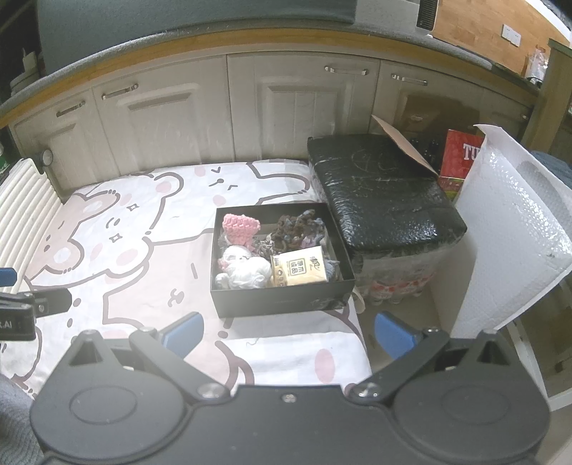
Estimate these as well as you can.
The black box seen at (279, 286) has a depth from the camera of 34.2 cm.
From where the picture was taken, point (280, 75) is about 50.7 cm away.
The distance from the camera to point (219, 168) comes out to 64.6 cm.
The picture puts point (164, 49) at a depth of 39.1 cm.
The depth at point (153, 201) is 56.8 cm.
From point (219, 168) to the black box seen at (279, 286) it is 43.1 cm.
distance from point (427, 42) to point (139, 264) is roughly 78.1 cm
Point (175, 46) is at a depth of 39.1 cm.
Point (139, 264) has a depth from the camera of 44.0 cm.
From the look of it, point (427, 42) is 41.6 cm from the camera.
